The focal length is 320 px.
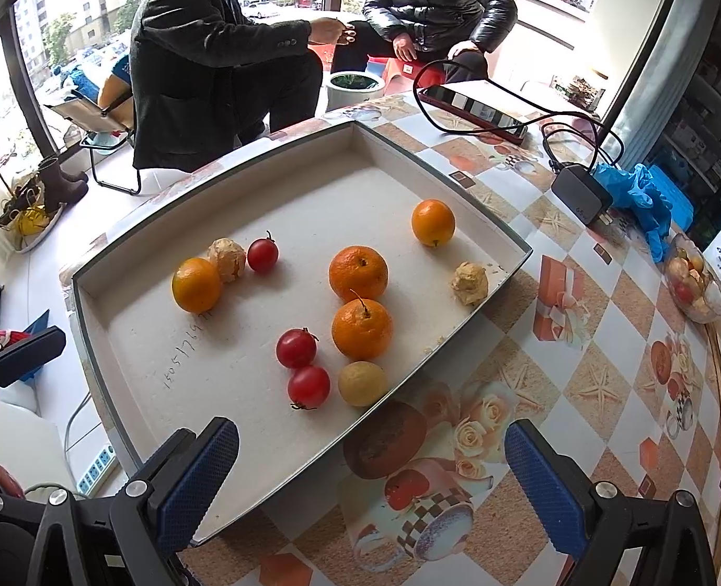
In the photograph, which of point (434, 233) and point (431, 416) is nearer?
point (431, 416)

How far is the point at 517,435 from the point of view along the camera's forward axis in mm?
91

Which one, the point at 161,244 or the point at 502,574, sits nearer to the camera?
the point at 502,574

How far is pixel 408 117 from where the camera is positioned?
0.367 metres

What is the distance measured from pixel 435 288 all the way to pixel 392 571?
0.630 ft

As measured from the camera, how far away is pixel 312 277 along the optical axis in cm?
22.5

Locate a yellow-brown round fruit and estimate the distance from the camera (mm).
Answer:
[362,383], 168 mm

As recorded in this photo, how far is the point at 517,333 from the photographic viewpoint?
8.61 inches

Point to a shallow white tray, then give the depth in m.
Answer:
(122, 347), 0.183 m

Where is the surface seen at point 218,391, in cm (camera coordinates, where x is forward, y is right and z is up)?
(17.7, -8.7, -5.8)

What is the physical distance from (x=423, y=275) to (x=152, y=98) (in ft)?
2.804

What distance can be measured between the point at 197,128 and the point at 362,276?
78.7 centimetres

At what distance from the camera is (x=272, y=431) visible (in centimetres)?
16.9

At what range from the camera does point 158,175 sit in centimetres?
110.4

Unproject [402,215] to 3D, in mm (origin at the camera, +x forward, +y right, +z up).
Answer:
(267, 35, 66)

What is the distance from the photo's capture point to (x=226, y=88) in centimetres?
61.5

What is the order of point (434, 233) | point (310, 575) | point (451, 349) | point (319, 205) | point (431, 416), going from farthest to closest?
point (319, 205)
point (434, 233)
point (451, 349)
point (431, 416)
point (310, 575)

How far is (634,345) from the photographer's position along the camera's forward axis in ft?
0.735

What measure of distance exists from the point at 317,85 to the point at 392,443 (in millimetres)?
880

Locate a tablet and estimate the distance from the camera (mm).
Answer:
(472, 107), 399 mm
